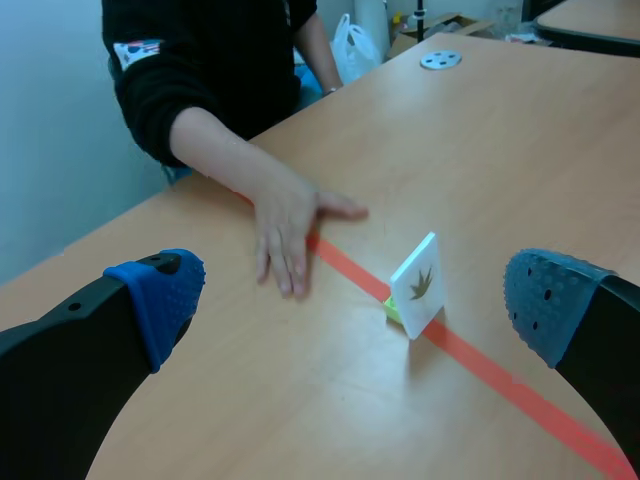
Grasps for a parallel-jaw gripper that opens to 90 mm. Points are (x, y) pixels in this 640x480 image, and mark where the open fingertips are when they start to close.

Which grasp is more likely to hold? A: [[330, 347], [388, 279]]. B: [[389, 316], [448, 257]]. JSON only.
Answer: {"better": "B", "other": "slips"}

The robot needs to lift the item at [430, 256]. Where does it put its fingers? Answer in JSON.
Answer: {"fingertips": [[393, 268], [446, 290]]}

